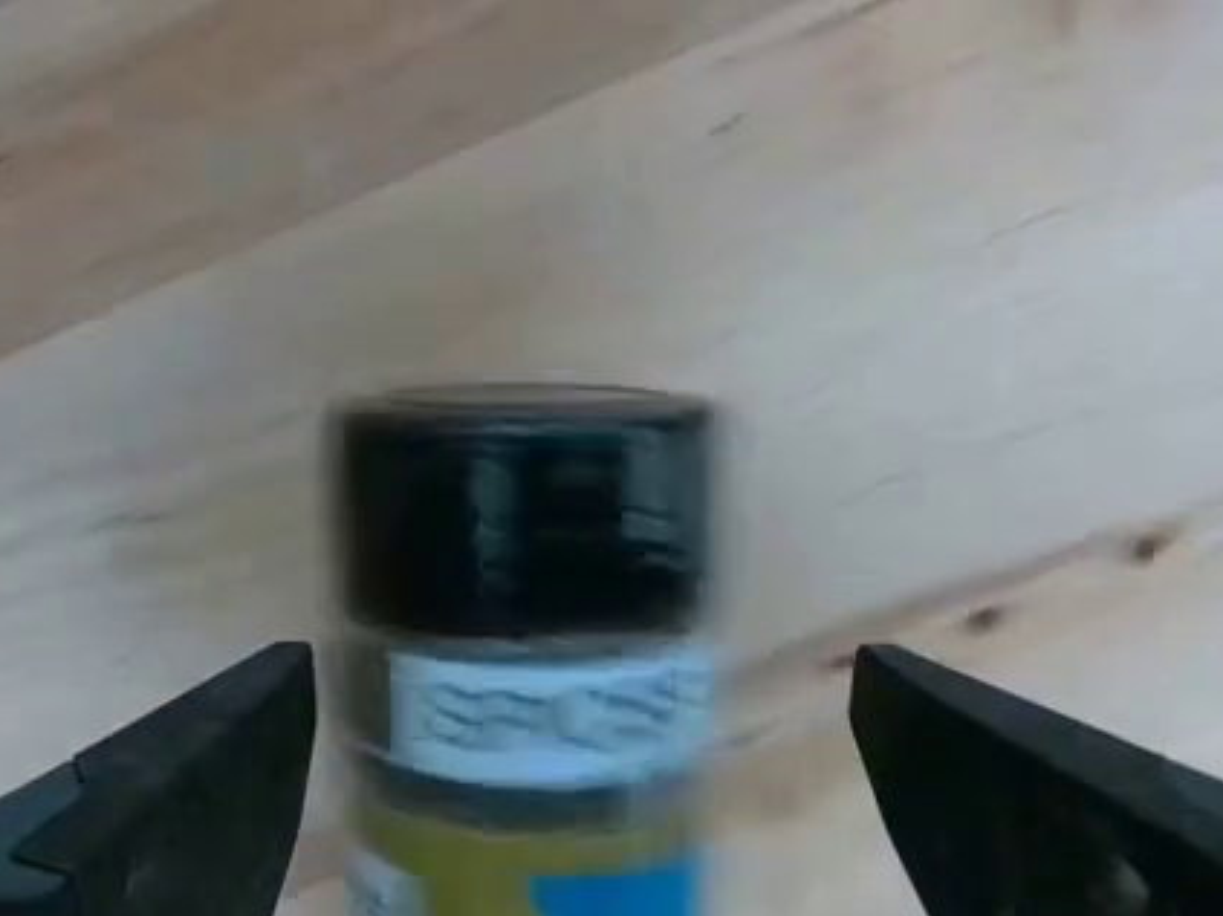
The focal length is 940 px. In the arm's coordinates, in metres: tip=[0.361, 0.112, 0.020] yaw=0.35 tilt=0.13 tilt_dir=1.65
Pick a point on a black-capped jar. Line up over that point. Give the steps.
Black-capped jar: pixel (524, 720)
Where the gripper would land: (592, 680)
Error right in the image ≈ -0.009 m
Error up in the image ≈ 0.004 m
Image right, in the arm's axes = (cos(yaw), sin(yaw)) = (cos(0.35), sin(0.35)) = (0.939, 0.343)
Image up, in the arm's axes = (-sin(yaw), cos(yaw)) = (-0.343, 0.939)
Move = error right · image right + error up · image up = -0.009 · (0.939, 0.343) + 0.004 · (-0.343, 0.939) = (-0.010, 0.001) m
Target = tip + move = (0.361, 0.112) + (-0.010, 0.001) = (0.351, 0.113) m
Length of the move = √((-0.010)² + 0.001²) = 0.010 m
Lined up to begin with (within 0.02 m)? 0.010 < 0.02, so yes
